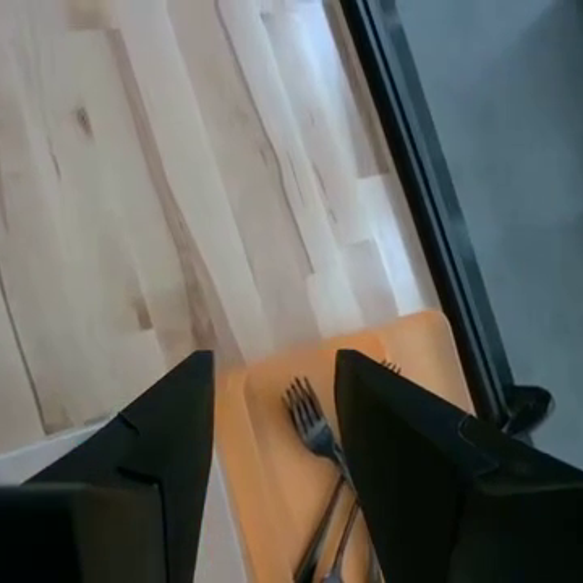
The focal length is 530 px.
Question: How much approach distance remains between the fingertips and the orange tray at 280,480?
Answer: Looks like 8.6 in.

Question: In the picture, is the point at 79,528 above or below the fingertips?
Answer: In the picture, the point at 79,528 is below the fingertips.

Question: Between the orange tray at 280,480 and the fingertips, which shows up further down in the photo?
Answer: In the photo, the orange tray at 280,480 appears further down.

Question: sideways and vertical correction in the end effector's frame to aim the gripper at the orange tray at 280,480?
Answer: It's 0.8 in to the right and 8.4 in down.

